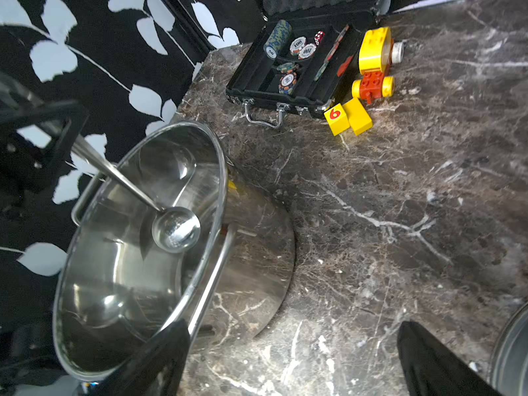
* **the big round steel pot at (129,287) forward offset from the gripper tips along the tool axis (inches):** 6.4
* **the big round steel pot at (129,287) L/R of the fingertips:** left
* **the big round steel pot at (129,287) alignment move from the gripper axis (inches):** left 8.8, down 5.8
